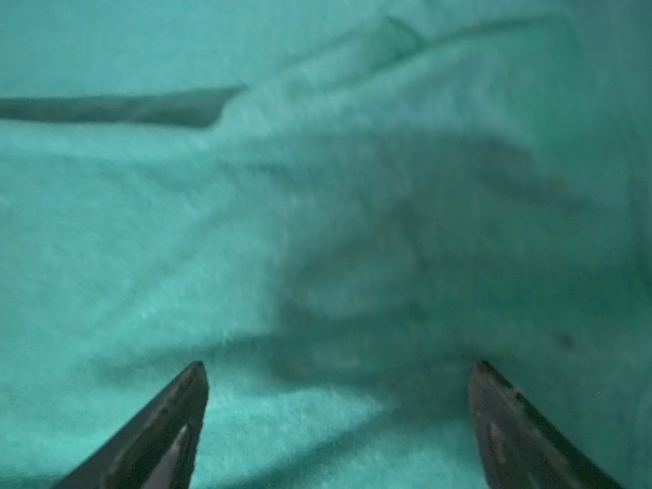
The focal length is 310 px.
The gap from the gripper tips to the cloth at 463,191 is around 7cm.
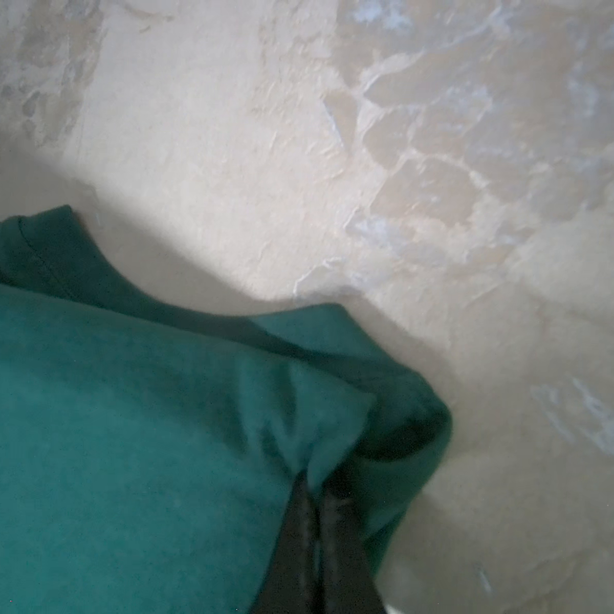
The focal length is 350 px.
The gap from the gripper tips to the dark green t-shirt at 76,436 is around 7cm.
